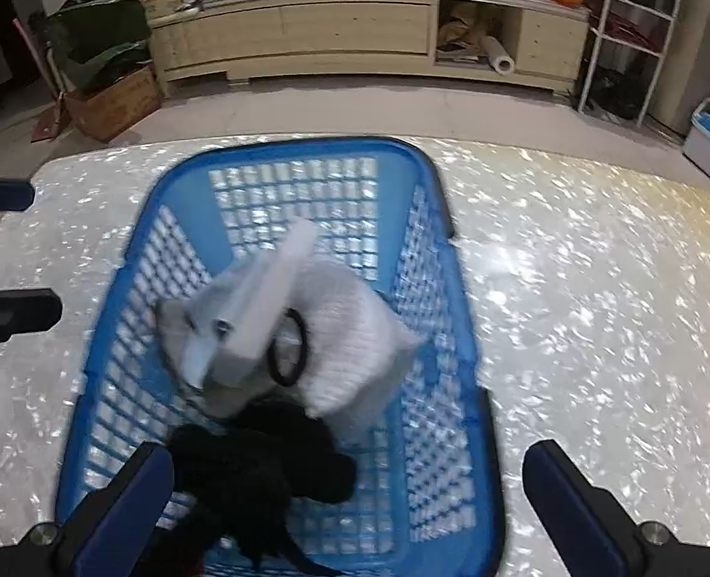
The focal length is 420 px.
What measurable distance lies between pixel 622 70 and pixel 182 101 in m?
1.911

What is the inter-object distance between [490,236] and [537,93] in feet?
4.800

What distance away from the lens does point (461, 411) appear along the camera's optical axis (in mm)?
157

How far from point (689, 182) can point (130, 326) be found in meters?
1.778

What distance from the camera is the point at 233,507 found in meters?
0.159

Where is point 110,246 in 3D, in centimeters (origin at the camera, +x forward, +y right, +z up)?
(40.9, -27.2, 5.2)

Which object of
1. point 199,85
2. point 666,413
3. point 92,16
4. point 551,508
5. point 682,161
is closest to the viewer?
point 551,508

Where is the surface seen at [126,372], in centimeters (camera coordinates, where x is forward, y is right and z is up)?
(19.4, -12.1, -4.3)

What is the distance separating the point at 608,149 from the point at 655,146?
0.306 meters

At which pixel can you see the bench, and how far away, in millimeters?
(619,337), 316 millimeters

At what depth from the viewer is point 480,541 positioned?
120mm

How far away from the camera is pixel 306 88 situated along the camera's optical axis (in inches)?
58.86

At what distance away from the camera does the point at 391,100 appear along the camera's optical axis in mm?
1411

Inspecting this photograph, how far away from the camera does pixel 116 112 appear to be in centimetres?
136.2

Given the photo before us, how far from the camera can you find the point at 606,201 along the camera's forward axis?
42.6cm

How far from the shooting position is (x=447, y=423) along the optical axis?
17.5 cm

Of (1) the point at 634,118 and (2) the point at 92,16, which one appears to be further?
(1) the point at 634,118

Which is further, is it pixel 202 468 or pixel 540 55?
pixel 540 55
